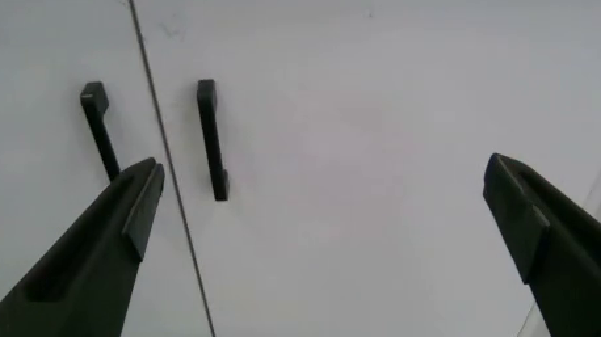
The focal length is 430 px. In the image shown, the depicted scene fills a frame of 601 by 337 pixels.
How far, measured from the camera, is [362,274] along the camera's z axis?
0.438 metres

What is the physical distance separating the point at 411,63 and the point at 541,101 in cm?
11.2

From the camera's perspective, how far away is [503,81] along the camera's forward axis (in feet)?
1.052

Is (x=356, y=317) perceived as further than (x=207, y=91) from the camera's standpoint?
Yes

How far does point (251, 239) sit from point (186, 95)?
0.497 feet

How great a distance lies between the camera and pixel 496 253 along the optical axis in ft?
1.406

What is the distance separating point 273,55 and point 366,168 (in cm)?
12.2

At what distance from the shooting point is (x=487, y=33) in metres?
0.297

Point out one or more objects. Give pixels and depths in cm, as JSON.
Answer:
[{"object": "paired door handles", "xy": [211, 140], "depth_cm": 31.5}]

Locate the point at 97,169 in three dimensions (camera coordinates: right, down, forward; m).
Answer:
(-0.174, 0.001, 0.366)

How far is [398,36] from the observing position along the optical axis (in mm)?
295

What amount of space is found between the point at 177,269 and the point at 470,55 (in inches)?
12.69

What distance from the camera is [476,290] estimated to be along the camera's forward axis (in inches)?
18.24

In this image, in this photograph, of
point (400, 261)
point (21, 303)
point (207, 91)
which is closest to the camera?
point (21, 303)

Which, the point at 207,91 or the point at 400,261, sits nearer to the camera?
the point at 207,91

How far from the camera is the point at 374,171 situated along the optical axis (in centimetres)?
36.1

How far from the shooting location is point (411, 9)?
286 mm

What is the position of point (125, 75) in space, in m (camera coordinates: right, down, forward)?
(-0.130, -0.069, 0.319)
